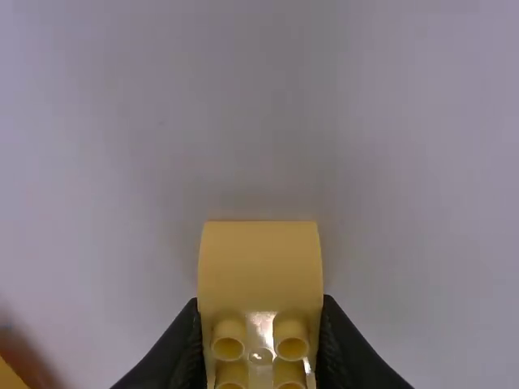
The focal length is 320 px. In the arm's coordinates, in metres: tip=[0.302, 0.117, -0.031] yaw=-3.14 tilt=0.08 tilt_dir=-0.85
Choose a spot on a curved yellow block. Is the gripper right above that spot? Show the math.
Curved yellow block: pixel (259, 268)
Where the gripper would land: (262, 314)
Error right in the picture ≈ 0.000 m
Error up in the picture ≈ 0.021 m
Picture right, in the arm's axes = (cos(yaw), sin(yaw)) = (cos(-3.14), sin(-3.14)) = (-1.000, -0.002)
Picture up, in the arm's axes = (-sin(yaw), cos(yaw)) = (0.002, -1.000)
Move = error right * picture right + error up * picture up = 0.000 * (-1.000, -0.002) + 0.021 * (0.002, -1.000) = (0.000, -0.021) m
Target = tip + move = (0.302, 0.117) + (0.000, -0.021) = (0.302, 0.096) m
Distance to move = sqrt(0.000^2 + (-0.021)^2) = 0.021 m
Lined up (within 0.02 m)? 0.021 >= 0.02, so no
